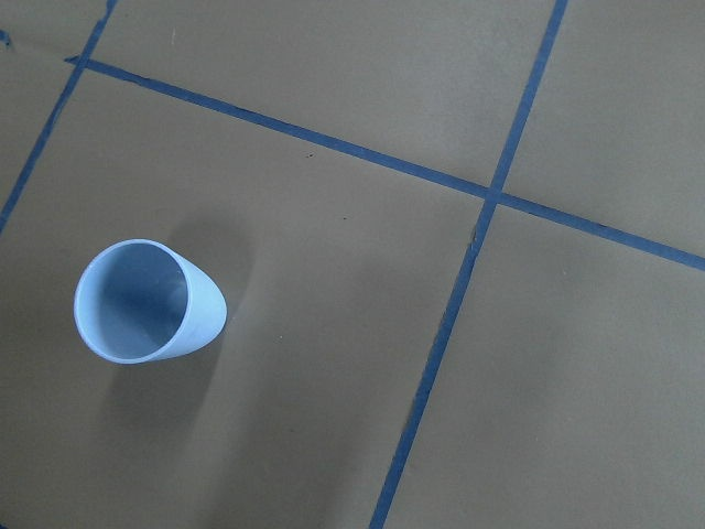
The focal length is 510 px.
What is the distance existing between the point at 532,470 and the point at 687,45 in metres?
0.379

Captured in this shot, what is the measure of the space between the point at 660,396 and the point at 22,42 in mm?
644

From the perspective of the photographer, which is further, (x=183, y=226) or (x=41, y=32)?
(x=41, y=32)

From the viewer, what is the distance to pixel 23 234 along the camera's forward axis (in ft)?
1.479

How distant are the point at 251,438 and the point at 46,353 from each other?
19.1 centimetres

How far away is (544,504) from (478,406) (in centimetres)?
8.4

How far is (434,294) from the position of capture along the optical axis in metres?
0.413

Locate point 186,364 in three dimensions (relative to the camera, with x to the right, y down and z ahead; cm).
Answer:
(-13.7, 8.3, 41.9)

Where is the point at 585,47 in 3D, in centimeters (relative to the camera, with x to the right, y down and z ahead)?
(20.1, -18.7, 44.2)

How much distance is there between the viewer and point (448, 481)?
1.267ft

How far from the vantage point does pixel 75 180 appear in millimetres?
457

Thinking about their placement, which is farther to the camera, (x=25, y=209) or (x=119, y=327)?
(x=25, y=209)

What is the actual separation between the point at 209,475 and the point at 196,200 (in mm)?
228

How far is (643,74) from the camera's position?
1.424ft

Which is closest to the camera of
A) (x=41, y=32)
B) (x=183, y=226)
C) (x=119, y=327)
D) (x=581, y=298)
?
(x=119, y=327)

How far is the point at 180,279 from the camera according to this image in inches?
16.45

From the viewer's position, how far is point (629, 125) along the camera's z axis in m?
0.427

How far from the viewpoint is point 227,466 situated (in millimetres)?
401

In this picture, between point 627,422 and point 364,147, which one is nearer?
point 627,422

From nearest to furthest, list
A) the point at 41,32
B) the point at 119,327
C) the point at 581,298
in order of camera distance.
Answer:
the point at 119,327 < the point at 581,298 < the point at 41,32

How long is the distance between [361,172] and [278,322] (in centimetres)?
14.5

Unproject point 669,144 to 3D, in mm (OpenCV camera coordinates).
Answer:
(261, -98, 421)

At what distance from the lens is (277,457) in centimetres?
39.9
